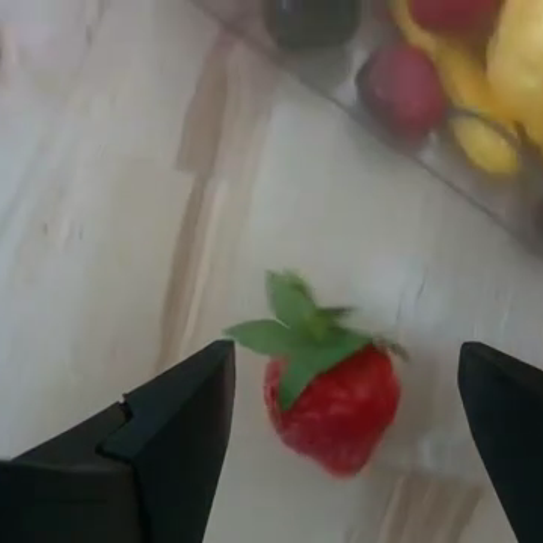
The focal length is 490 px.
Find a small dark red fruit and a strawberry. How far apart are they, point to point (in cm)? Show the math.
Small dark red fruit: pixel (398, 83), depth ≈ 13.3 cm
Strawberry: pixel (332, 386), depth ≈ 11.4 cm
Offset in the image plane ≈ 8.0 cm
Depth offset = 13.3 − 11.4 = 1.9 cm
Distance = √(offset in the image plane² + depth offset²) = √(8.0² + 1.9²) = 8.2 cm
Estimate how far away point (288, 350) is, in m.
0.122
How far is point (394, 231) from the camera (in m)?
0.134
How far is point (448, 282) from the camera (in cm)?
13.2
